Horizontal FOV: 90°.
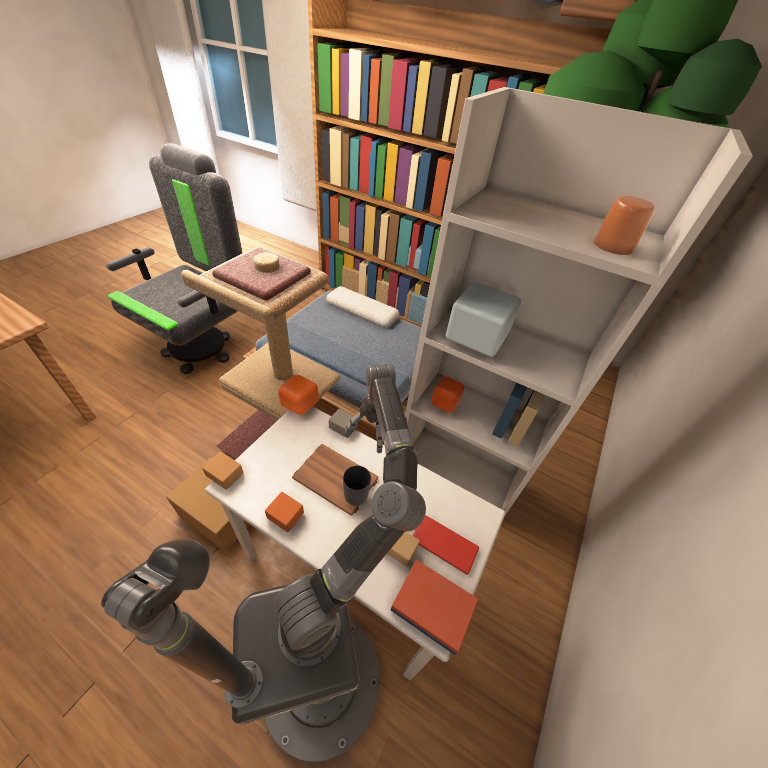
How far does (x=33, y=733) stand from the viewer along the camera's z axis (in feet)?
4.646

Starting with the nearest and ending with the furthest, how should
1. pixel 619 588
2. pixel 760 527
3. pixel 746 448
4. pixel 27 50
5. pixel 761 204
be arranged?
pixel 760 527 < pixel 746 448 < pixel 619 588 < pixel 761 204 < pixel 27 50

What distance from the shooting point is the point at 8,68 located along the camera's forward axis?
310.5 centimetres

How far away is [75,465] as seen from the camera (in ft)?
7.154

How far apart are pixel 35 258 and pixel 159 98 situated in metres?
2.128

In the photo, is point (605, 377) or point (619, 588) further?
point (605, 377)

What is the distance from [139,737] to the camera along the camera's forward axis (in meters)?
1.432

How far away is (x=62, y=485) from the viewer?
2.091 m

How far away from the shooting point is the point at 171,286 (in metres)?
2.598

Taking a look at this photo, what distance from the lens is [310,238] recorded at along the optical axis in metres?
4.135

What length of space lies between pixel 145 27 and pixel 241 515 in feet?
15.934

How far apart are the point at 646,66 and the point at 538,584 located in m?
2.430

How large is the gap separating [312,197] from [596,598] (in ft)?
11.762

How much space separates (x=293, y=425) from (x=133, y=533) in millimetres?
1112

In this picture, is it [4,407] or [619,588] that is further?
[4,407]

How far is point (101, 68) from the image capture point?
142.07 inches

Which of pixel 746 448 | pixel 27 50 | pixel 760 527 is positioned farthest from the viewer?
pixel 27 50

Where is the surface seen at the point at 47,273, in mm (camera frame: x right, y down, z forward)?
(-3087, -1014, 3478)

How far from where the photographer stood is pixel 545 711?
5.178ft

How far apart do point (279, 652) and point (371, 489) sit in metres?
0.607

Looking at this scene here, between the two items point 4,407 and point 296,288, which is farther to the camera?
point 4,407

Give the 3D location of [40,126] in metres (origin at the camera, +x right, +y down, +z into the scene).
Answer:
(-3.093, -2.318, 3.414)

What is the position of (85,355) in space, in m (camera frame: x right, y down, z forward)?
(-2.200, -0.210, 2.795)
